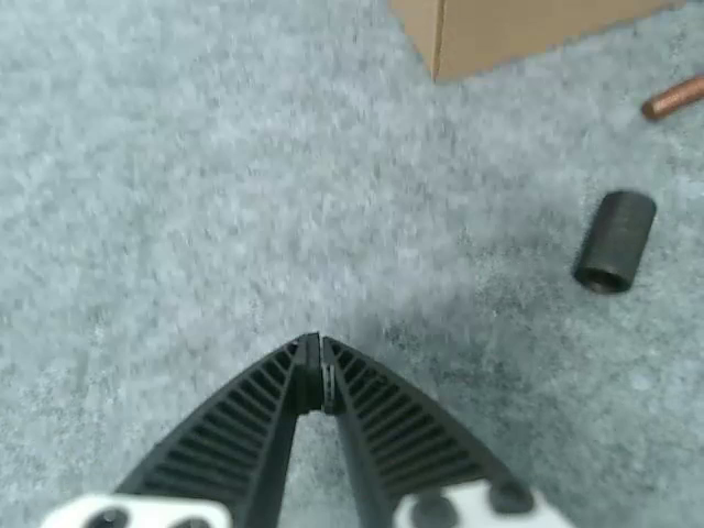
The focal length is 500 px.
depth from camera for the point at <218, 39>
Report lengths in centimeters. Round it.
21 cm from the camera.
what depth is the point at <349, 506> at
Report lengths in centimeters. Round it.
It's 15 cm away.
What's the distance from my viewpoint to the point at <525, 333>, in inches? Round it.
6 in.
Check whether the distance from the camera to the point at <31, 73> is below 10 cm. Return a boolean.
False
